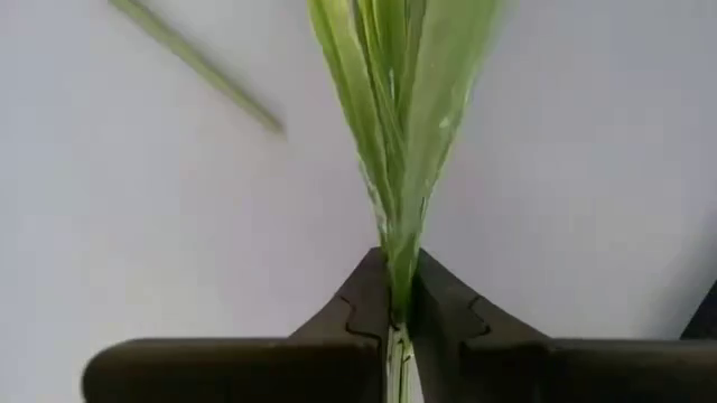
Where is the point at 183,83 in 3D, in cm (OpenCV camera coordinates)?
(-8.1, -5.4, 16.1)

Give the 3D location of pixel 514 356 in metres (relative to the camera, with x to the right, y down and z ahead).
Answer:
(0.020, 0.021, 0.048)

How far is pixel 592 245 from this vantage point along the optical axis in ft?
0.529

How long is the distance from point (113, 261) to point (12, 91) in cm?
9.0

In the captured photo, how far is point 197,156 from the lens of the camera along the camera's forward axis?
0.165 metres

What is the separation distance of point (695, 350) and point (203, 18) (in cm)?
18.6

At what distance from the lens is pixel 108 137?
6.51 inches

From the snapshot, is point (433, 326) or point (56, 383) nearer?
point (433, 326)

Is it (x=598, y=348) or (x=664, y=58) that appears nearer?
(x=598, y=348)

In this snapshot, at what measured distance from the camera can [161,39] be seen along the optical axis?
0.520 feet

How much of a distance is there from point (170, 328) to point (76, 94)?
0.118 metres

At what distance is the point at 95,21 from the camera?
159mm

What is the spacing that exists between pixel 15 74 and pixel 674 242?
0.307 meters

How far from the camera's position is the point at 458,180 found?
0.160 m

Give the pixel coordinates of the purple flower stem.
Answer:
(394, 168)

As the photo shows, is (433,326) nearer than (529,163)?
Yes

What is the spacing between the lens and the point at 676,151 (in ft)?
0.505

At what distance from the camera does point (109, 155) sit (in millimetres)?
166
